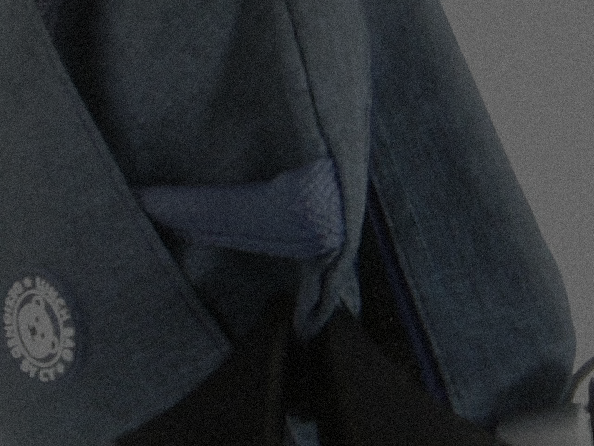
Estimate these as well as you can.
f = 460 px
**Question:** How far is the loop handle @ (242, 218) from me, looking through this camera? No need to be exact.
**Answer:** Its depth is about 11 centimeters.

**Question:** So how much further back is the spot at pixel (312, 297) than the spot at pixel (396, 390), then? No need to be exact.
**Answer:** Something like 3 centimeters.

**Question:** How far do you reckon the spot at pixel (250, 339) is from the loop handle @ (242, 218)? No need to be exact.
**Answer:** Close to 3 centimeters.

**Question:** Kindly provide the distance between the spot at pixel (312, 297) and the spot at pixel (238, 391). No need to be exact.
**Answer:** Straight line: 3 centimeters.

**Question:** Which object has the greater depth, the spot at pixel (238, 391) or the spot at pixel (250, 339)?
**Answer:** The spot at pixel (250, 339) is deeper.

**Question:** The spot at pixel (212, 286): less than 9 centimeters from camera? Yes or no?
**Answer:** No

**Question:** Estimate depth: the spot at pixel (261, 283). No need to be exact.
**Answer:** Estimated at 12 centimeters.

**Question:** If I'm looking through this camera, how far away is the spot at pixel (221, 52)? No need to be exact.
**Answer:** Around 12 centimeters.

